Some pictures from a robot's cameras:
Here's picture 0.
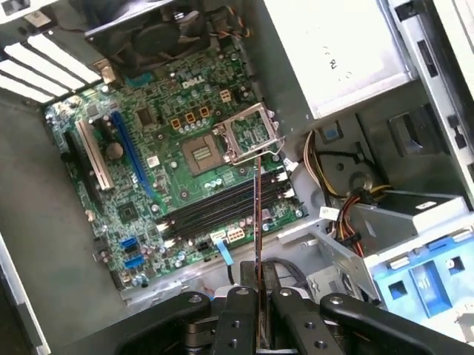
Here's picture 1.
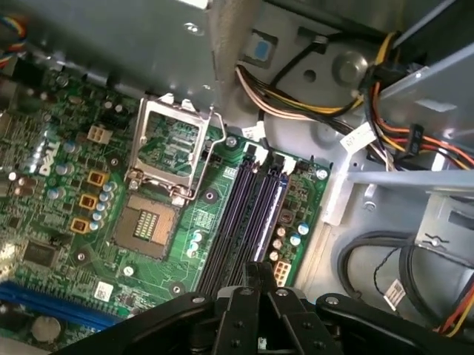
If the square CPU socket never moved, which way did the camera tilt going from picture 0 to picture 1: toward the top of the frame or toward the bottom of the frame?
Toward the top of the frame.
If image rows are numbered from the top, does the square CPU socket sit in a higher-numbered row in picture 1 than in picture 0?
Yes.
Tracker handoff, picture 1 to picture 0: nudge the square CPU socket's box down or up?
Up.
